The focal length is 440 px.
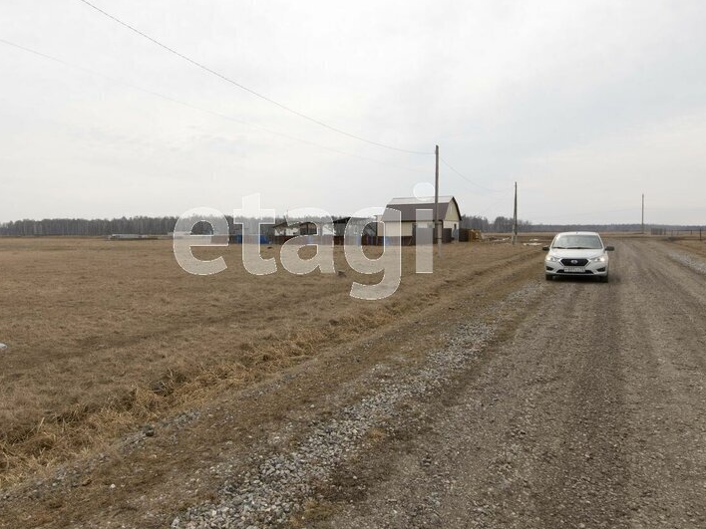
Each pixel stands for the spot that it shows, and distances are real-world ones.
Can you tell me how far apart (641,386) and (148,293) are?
13.9m

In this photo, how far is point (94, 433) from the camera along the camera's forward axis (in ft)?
15.2

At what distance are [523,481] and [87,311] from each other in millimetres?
11753

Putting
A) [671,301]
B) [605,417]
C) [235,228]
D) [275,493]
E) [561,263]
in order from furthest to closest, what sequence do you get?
[235,228], [561,263], [671,301], [605,417], [275,493]

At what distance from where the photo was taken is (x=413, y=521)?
3.06 m

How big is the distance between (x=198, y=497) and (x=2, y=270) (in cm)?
2613

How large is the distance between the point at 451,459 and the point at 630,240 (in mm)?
69928

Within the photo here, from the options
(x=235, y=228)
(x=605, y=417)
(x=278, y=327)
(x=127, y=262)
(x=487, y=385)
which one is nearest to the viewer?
(x=605, y=417)

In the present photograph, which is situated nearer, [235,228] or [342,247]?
[342,247]

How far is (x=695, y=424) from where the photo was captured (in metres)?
4.78

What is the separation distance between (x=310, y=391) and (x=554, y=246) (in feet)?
48.0

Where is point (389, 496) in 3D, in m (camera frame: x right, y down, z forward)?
(0.25, 1.76, 3.35)

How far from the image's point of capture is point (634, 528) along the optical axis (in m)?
3.08

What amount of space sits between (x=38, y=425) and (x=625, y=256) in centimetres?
3243

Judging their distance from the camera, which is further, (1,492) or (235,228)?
(235,228)

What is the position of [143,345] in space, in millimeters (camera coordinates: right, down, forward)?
(-4207, 1617, 8295)

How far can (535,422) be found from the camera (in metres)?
4.75

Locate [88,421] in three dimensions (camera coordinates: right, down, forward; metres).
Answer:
(-3.21, 1.91, 4.94)

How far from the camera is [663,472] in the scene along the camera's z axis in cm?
383

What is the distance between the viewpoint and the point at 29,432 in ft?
15.3

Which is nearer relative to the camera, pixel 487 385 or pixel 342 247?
pixel 487 385

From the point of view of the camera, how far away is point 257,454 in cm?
392

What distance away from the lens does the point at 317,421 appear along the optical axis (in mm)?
4674
